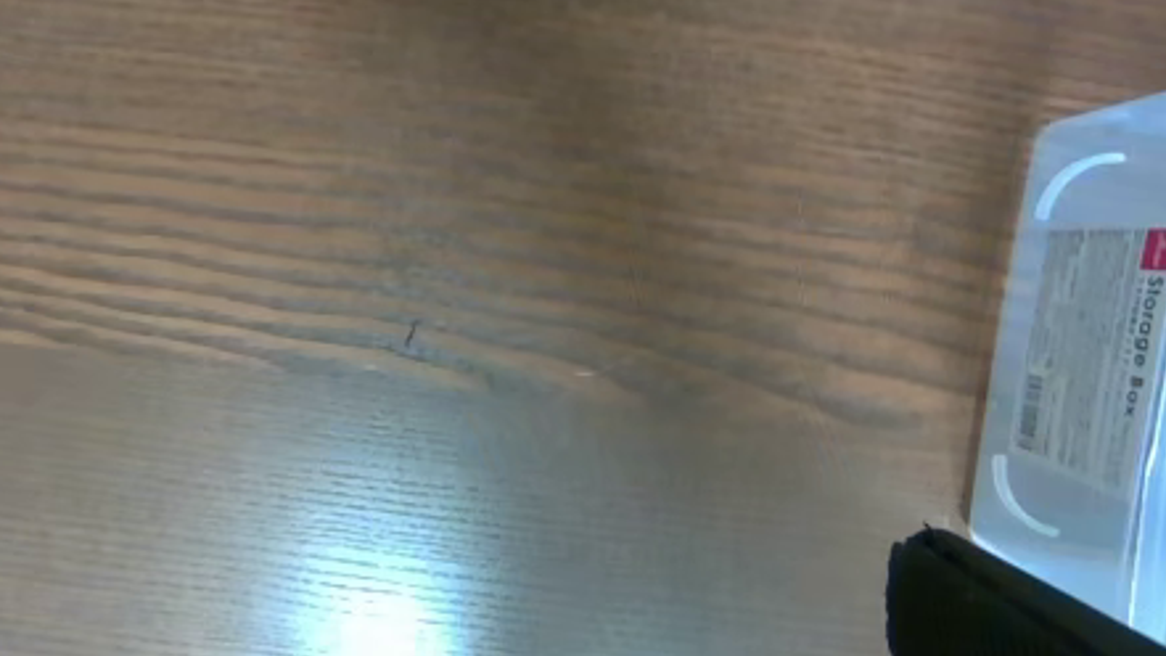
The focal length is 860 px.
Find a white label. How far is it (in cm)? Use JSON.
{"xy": [1106, 279], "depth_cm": 25.2}
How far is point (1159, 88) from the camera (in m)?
0.319
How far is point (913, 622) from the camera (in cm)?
8.8
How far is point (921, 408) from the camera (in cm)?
32.4
